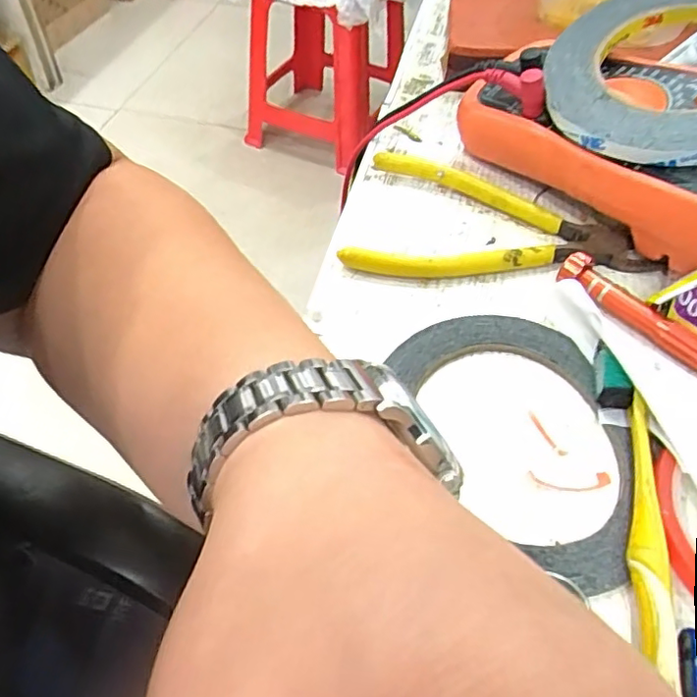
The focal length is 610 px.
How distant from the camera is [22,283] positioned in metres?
0.256

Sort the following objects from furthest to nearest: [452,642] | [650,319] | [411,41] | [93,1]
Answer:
[93,1] → [411,41] → [650,319] → [452,642]

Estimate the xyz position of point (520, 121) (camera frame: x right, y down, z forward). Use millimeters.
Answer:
(88, -116, 311)

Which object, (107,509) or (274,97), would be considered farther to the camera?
(274,97)

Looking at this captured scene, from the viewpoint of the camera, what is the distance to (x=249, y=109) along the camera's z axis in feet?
5.707

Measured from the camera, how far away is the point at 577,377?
0.251m

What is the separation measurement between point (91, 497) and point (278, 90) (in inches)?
74.89

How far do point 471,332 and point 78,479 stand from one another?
0.772 ft

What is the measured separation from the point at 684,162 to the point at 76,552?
341 mm

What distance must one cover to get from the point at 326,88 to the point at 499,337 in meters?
1.891

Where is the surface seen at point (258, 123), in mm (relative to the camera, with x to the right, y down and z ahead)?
(-255, -640, 1724)

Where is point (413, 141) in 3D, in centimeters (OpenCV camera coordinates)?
(4.0, -12.7, 37.3)

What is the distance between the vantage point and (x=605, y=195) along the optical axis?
289 millimetres

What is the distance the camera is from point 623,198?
27.9 cm

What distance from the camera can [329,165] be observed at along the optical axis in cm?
171.9

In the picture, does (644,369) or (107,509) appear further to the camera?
(107,509)

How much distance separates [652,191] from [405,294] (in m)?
0.114

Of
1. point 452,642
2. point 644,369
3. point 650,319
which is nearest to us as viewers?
point 452,642

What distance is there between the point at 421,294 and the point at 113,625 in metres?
0.261

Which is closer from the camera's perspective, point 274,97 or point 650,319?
point 650,319

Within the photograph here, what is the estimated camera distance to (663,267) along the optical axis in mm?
289

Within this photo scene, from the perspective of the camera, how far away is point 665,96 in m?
0.291

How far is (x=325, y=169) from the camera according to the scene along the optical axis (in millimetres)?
1674
